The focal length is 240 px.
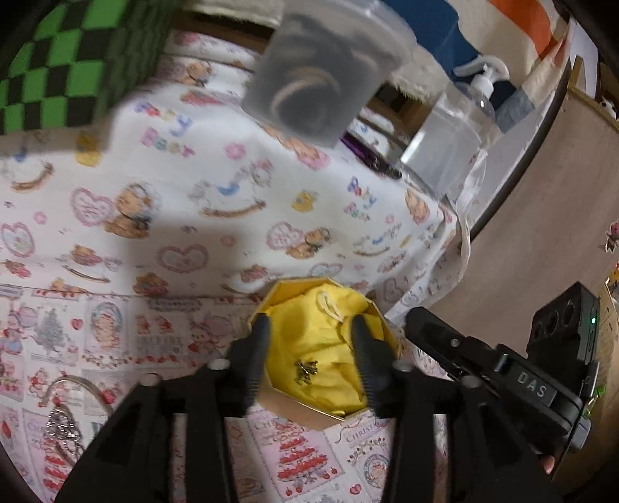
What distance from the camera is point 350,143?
0.186 meters

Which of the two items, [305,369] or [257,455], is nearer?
[257,455]

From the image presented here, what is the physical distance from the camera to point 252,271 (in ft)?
0.601

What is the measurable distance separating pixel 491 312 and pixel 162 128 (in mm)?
407

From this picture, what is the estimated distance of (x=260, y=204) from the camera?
140 mm

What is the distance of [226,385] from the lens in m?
0.067

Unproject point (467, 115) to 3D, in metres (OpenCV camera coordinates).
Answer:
(0.178, -0.159, 0.184)

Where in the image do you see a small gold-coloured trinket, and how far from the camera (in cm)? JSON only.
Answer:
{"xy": [306, 372], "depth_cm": 15.8}

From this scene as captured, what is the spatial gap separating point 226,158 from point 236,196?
0.026 metres

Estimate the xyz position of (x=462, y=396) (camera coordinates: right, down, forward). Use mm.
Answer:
(53, 47, 58)

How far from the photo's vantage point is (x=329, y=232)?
180 mm

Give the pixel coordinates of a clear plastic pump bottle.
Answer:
(451, 136)

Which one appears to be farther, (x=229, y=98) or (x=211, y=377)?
(x=229, y=98)

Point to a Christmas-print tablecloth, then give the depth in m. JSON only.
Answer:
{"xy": [116, 333], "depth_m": 0.123}

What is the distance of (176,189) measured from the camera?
107 mm

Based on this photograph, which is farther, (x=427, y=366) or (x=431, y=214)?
(x=427, y=366)

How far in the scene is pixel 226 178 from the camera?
0.116 metres

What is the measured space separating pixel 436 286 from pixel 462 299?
4.9 cm

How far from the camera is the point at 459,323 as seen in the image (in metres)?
0.303

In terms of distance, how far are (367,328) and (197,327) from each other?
0.128 metres

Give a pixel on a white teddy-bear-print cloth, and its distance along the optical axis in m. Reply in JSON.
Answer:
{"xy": [174, 186], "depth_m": 0.105}
